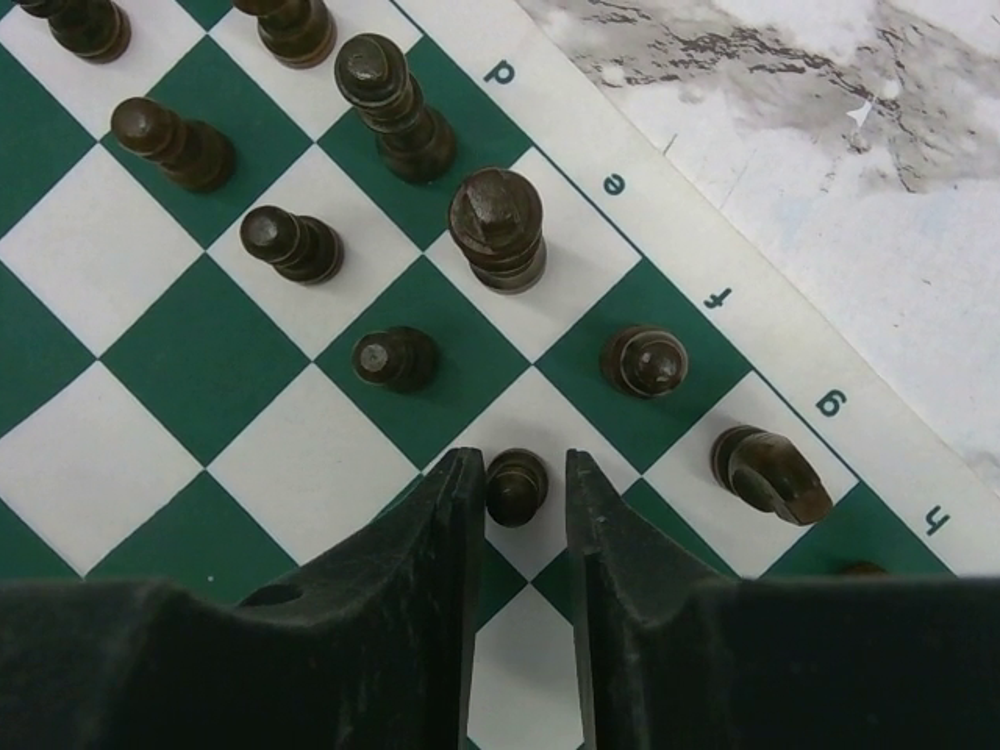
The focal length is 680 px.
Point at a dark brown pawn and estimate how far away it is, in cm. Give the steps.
Pixel: (175, 141)
Opposite edges: (119, 105), (227, 177)
Size in the image = √((227 − 119)² + (177 − 105)²) = 130 px
Real size ≈ 2.7 cm
Distance from the camera = focal length × real size / size in the image = 680 × 2.7 / 130 = 14.1 cm
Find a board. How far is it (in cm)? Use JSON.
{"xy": [139, 430], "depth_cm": 16.2}
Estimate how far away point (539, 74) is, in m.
0.16
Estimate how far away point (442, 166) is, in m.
0.16
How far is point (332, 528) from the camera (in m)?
0.16
